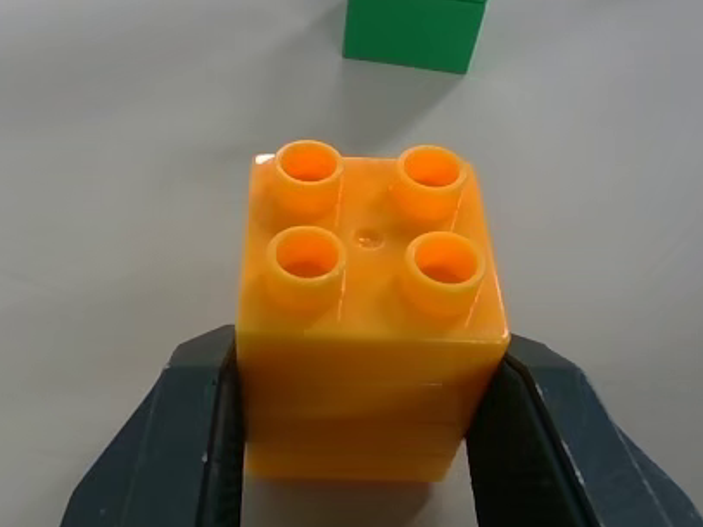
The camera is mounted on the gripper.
[request] What's the range from the camera to the spot at (487, 424)?
[reply] 8.7 cm
[request] I'm trying to tell which is farther from the camera, the spot at (468, 45) or the spot at (310, 327).
[reply] the spot at (468, 45)
[request] Which one is more distant from the lens: the spot at (132, 510) or the spot at (360, 225)?
[reply] the spot at (360, 225)
[request] Next, the distance between the spot at (310, 327) and the spot at (487, 424).
[reply] 2.8 cm
